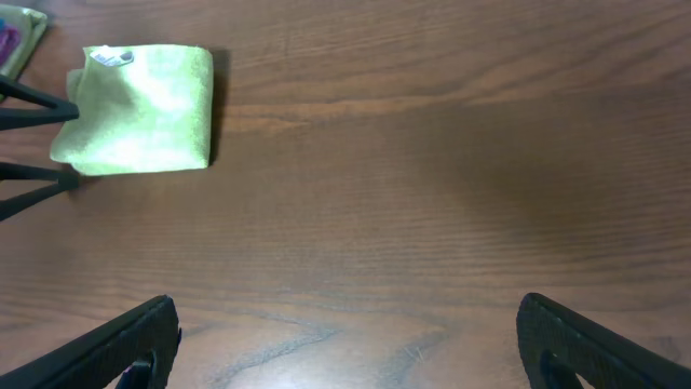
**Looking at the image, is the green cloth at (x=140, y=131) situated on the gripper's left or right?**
Left.

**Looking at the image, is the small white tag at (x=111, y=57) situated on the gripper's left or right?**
Left.

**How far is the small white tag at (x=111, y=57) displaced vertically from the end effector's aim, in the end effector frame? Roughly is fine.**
2 in up.

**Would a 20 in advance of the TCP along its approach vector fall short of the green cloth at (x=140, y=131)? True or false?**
False.

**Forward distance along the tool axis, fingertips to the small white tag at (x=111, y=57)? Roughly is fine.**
12 in.

